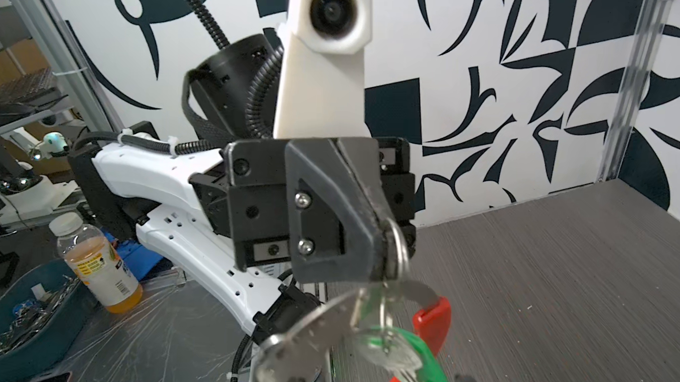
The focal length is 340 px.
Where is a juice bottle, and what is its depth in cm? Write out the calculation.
Position in the image: (97, 270)
Opposite edges: (59, 217), (133, 307)
Apparent size = sqrt((133 - 59)^2 + (307 - 217)^2) = 117 px
True size ≈ 19.9 cm
Distance from the camera = focal length * true size / apparent size = 340 * 19.9 / 117 = 57.8 cm
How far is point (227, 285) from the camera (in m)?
0.431
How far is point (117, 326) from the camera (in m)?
0.632
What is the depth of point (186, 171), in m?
0.354
